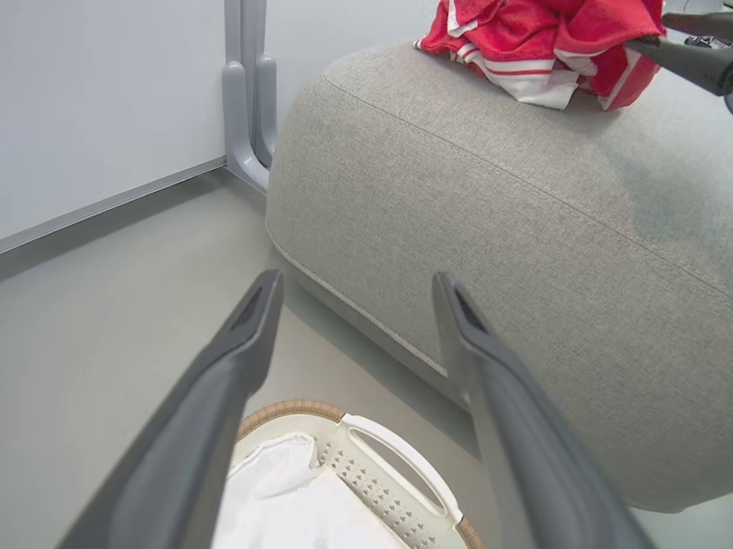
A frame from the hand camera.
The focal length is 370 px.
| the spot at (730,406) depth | 0.265 meters |
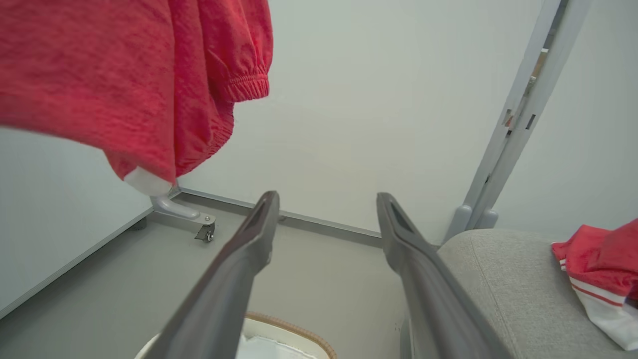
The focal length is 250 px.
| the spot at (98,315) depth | 0.531 meters |
